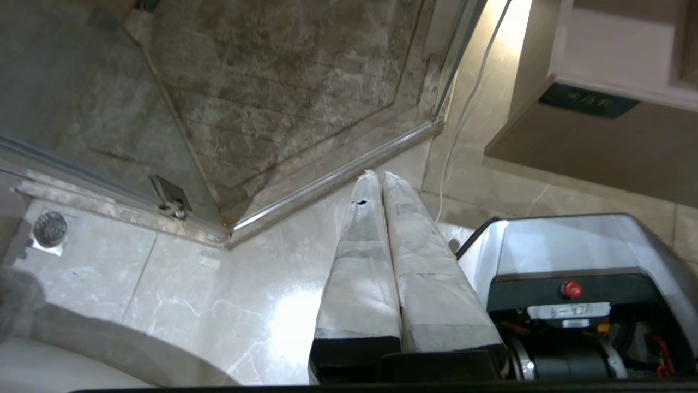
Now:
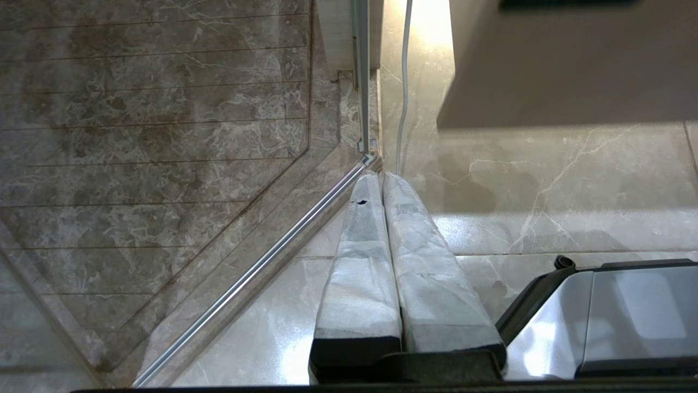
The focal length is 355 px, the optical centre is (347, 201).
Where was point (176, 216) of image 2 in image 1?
[289, 123]
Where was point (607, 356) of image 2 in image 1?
[562, 255]
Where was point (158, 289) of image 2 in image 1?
[264, 169]
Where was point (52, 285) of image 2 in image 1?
[193, 146]
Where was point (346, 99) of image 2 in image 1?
[431, 75]
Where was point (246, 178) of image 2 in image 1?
[344, 111]
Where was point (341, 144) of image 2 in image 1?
[419, 105]
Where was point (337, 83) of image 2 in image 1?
[426, 62]
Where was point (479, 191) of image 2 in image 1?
[509, 167]
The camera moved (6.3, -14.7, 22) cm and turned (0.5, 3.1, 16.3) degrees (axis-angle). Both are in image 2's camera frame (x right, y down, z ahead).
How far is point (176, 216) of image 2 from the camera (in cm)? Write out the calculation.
Same point in image 1: (289, 123)
Lens distortion: small
With the camera's turn undone = (289, 123) rotated by (-0.5, -3.1, -16.3) degrees = (250, 148)
Parallax in x = 250 - 176 = 74 px
Pixels from centre = 250 - 347 = -97 px
Depth = (focal length * move right - pixels from centre * move ahead) / parallax = (355 * 6.3 - (-97) * 22) / 74 = (2236.5 - (-2134)) / 74 = 4370.5 / 74 = 59.1 cm
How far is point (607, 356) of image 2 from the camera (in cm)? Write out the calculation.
Same point in image 1: (562, 255)
Lens distortion: small
With the camera's turn undone = (562, 255) rotated by (-0.5, -3.1, -16.3) degrees = (544, 198)
Parallax in y = 198 - 356 = -158 px
Pixels from centre = 198 - 201 = -3 px
Depth = (focal length * move down - pixels from centre * move ahead) / parallax = (355 * (-14.7) - (-3) * 22) / (-158) = (-5218.5 - (-66)) / (-158) = -5152.5 / (-158) = 32.6 cm
